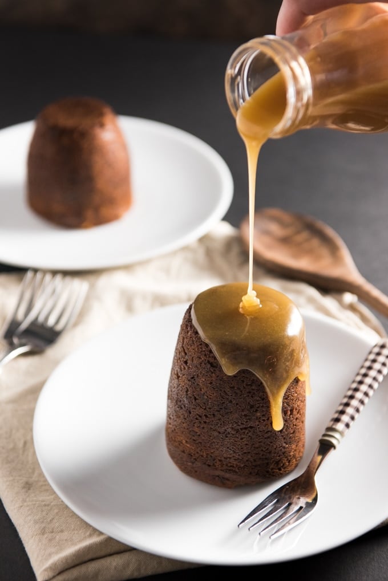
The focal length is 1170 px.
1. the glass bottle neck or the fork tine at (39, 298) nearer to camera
the glass bottle neck
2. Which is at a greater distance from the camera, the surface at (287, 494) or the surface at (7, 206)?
the surface at (7, 206)
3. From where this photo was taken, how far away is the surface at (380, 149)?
82.1 cm
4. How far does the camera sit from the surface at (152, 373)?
55.3 cm
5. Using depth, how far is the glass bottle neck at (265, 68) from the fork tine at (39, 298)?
20.2 cm
